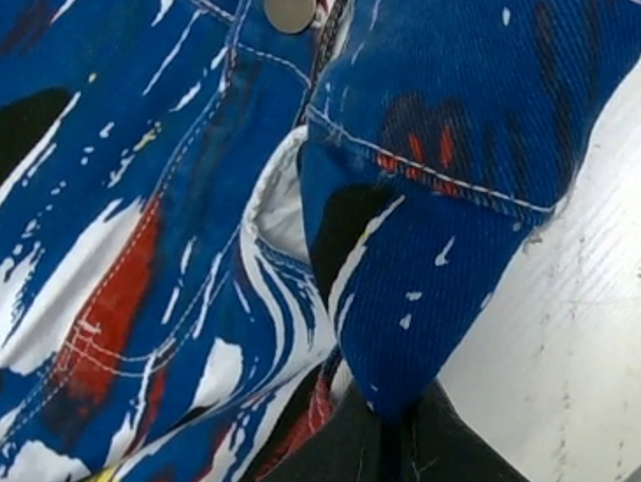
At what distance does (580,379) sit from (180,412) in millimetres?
162

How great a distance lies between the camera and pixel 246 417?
27.0cm

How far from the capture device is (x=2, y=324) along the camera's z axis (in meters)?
0.281

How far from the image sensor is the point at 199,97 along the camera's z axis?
244mm

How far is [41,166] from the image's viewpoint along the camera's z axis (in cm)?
26.1

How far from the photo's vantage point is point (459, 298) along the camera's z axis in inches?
4.54

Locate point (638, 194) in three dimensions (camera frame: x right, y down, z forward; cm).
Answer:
(11.6, -1.8, 23.7)

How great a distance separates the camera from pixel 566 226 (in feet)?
0.808

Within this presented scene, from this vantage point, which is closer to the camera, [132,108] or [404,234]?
[404,234]

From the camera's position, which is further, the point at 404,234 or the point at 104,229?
the point at 104,229

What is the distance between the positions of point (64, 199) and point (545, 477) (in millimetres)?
227

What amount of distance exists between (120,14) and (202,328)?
0.376ft

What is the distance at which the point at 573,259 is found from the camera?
0.821 ft

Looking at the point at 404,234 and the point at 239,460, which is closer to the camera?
the point at 404,234

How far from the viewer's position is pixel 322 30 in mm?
225

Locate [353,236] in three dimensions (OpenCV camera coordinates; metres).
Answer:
(0.006, -0.001, 0.118)

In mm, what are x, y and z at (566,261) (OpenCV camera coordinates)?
(94, 7, 251)

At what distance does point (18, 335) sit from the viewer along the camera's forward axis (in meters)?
0.281

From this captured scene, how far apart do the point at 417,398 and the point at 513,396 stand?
0.178 meters

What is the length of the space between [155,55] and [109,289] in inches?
3.54

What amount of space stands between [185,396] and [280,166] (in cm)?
10.1
